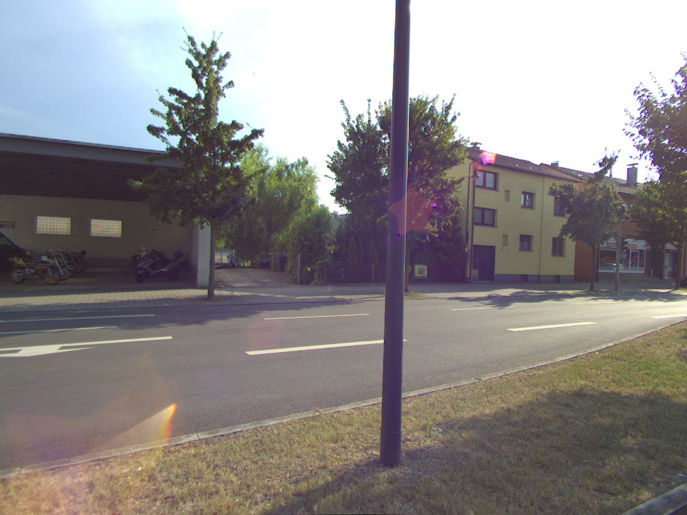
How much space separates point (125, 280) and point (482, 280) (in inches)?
736

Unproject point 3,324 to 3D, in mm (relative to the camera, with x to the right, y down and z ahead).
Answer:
(-6698, 1276, 8609)

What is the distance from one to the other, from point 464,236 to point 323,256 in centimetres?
916

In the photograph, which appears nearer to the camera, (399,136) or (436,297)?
(399,136)

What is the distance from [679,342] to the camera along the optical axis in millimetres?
7114

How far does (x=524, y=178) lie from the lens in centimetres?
2754

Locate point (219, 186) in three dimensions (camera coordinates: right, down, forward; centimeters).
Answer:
(-408, -224, 1412)

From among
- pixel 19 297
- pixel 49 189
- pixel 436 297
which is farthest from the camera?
pixel 49 189

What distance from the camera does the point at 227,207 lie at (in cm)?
1397

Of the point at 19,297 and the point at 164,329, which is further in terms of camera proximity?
the point at 19,297

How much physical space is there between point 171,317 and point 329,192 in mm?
8644

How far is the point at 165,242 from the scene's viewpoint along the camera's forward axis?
34.6 m

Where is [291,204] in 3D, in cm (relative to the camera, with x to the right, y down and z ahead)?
(-347, -343, 2847)

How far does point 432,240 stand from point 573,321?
50.4 feet

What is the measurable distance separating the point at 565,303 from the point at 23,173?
81.9ft

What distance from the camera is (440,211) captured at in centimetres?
1880

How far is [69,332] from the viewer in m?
7.89

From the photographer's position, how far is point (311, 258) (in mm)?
23661

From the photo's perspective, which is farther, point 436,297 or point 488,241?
point 488,241

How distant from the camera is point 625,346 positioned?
669 centimetres

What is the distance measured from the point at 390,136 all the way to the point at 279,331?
20.7 ft

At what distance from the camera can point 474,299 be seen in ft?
50.8

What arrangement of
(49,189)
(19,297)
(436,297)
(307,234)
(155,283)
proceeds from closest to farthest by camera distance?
1. (19,297)
2. (436,297)
3. (155,283)
4. (307,234)
5. (49,189)
